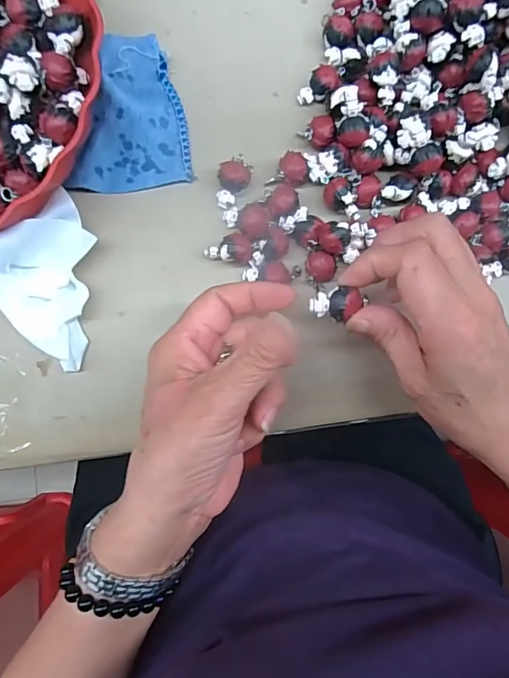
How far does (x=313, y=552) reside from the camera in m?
0.283

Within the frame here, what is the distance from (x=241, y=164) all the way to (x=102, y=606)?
0.265 meters

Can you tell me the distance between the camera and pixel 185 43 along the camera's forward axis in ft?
1.029

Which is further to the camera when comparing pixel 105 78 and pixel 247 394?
pixel 105 78

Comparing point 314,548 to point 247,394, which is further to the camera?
point 314,548

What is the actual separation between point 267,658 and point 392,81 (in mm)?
341

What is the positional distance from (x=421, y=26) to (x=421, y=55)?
1.5 cm

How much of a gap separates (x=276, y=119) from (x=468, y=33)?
128mm

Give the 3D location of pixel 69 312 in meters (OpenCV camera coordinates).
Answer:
(-0.113, -0.015, 0.277)

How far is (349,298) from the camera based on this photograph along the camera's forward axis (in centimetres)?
24.0

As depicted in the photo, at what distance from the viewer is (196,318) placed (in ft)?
0.772

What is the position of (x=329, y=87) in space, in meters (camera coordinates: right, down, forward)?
(0.050, -0.164, 0.301)

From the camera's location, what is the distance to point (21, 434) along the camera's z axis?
0.282 m

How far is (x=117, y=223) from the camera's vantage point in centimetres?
29.3

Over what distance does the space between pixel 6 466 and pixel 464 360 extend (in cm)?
27.8

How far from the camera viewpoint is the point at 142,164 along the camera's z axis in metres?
0.298

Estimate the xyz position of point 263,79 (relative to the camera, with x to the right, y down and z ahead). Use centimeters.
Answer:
(0.7, -17.6, 31.6)

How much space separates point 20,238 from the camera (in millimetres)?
259

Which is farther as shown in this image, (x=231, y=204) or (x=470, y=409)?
(x=231, y=204)

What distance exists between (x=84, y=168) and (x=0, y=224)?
74 millimetres

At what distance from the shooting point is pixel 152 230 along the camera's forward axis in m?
0.297
